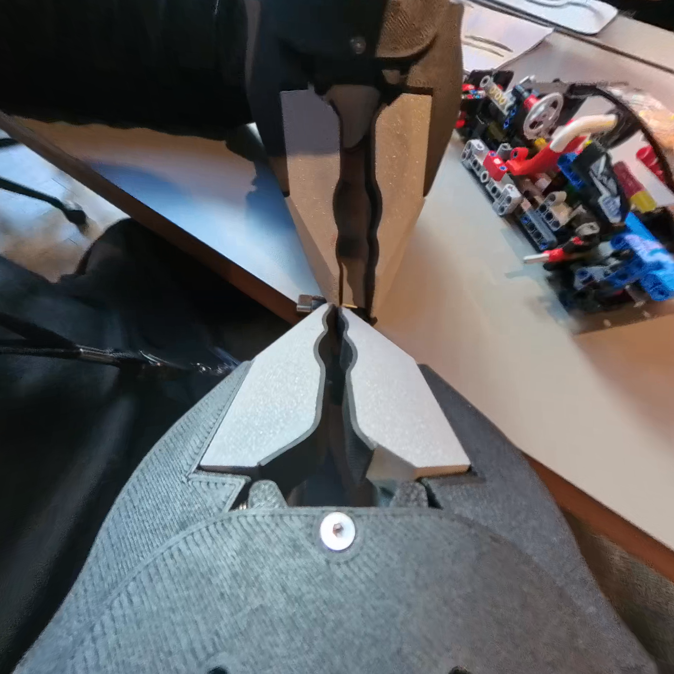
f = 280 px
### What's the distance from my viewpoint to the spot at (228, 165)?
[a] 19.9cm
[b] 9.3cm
a

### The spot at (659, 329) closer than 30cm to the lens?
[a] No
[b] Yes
b

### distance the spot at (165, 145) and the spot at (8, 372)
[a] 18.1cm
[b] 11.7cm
a

